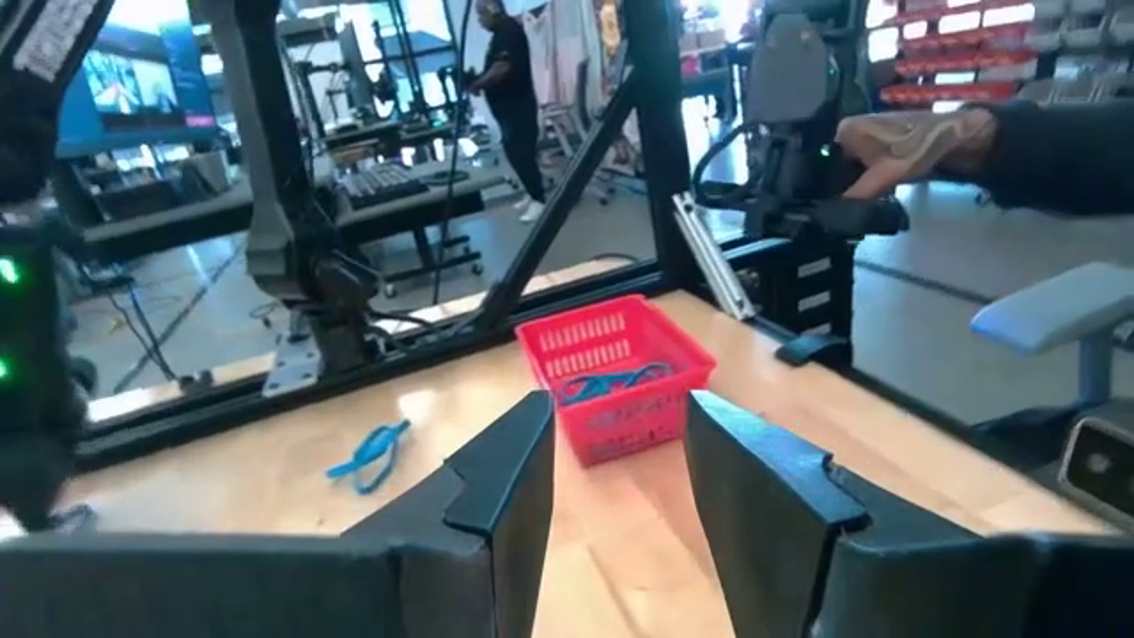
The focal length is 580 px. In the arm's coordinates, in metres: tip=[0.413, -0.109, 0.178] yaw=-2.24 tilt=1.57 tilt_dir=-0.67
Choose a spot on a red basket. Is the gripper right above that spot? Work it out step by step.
Red basket: at (615, 335)
Where the gripper would land: below the image
Offset right in the image ≈ 0.000 m
Offset up in the image ≈ 0.374 m
Image right, in the arm's axes = (cos(yaw), sin(yaw)) = (cos(-2.24), sin(-2.24)) = (-0.620, -0.784)
Image up, in the arm's axes = (-sin(yaw), cos(yaw)) = (0.784, -0.620)
Move = offset right × image right + offset up × image up = 0.000 × (-0.620, -0.784) + 0.374 × (0.784, -0.620) = (0.293, -0.232) m
New position = tip + move = (0.413, -0.109) + (0.293, -0.232) = (0.706, -0.341) m
Length of the move = √(0.293² + (-0.232)²) = 0.374 m
Lined up (within 0.02 m)? 0.374 ≥ 0.02, so no
